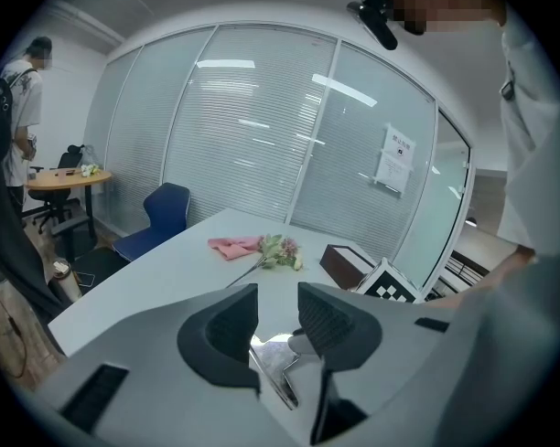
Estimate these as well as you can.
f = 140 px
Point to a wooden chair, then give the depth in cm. No wooden chair in view.
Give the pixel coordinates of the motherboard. Not in view.
Judge whether the pink cloth lies more than 21 centimetres away from the camera. True or false? True.
Are the camera and the spot at (x=158, y=211) more than 200 centimetres apart? True or false? False.
Where in the image do you see a blue chair, and how far from the camera (in cm)? (x=163, y=210), 84.0 centimetres
